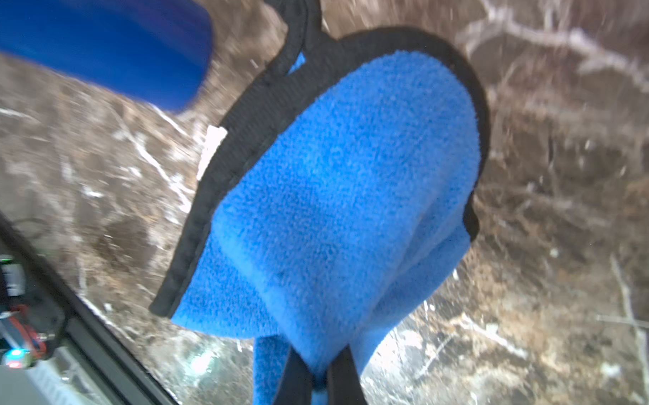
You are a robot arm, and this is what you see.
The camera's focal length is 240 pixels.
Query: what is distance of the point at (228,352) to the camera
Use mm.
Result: 218
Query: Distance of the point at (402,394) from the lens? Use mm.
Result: 179
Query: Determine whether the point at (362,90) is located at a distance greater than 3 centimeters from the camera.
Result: Yes
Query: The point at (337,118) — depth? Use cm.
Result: 6.6
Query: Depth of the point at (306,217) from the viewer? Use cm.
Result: 6.9
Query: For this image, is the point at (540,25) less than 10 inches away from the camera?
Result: Yes
